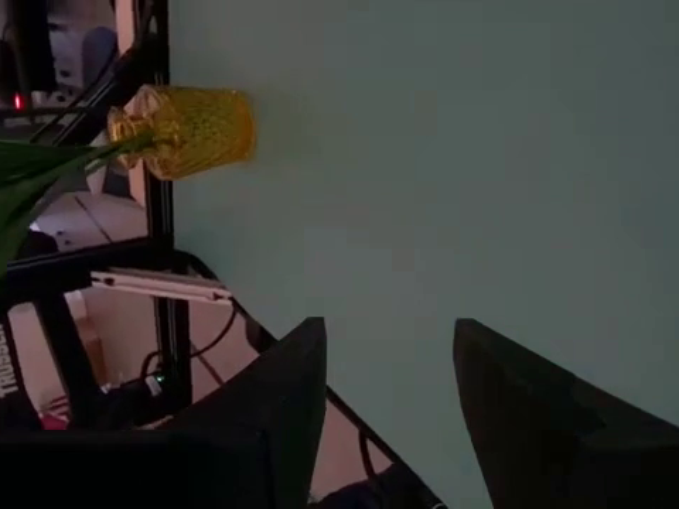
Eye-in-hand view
Not the length, the width: how wide is the yellow vase? No need to be exact.
0.07 m
Along the viewing direction, how far away is the yellow vase? No need to be exact.
0.33 m
What's the overall length of the yellow vase? No need to be exact.
0.11 m
